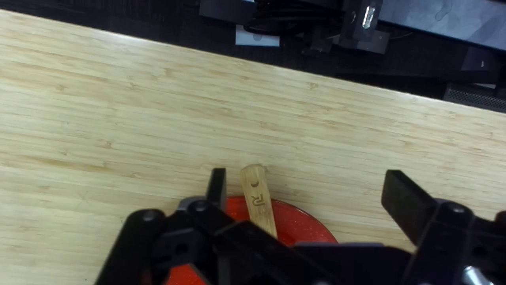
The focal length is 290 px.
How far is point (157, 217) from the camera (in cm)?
10.7
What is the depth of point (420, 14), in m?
0.276
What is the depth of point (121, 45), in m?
0.264
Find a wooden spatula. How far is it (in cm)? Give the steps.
Position in the image: (253, 179)
Opposite edges: (247, 205), (270, 199)
Apparent span = sqrt((270 - 247)^2 + (205 - 199)^2) = 24 px
Actual span: about 2.3 cm
Depth = focal length * actual span / apparent span = 290 * 2.3 / 24 = 27.8 cm
